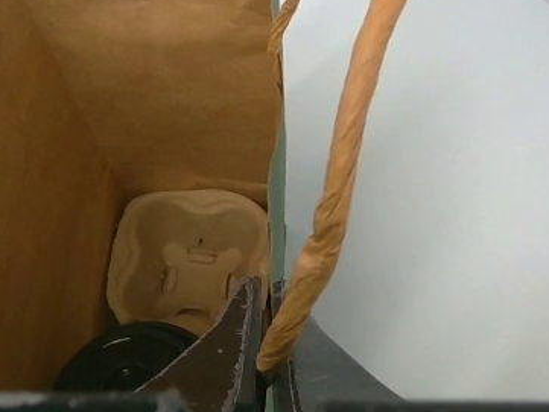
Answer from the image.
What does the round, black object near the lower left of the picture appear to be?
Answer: It appears to be a plastic lid of the kind used on a disposable cup.
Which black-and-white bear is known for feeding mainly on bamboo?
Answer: The giant panda is known for feeding mainly on bamboo.
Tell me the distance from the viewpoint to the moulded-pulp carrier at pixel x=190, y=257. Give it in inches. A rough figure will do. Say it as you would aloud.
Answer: Sixteen inches.
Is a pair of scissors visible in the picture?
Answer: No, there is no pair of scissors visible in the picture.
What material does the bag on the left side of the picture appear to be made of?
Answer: The bag appears to be made of brown paper.
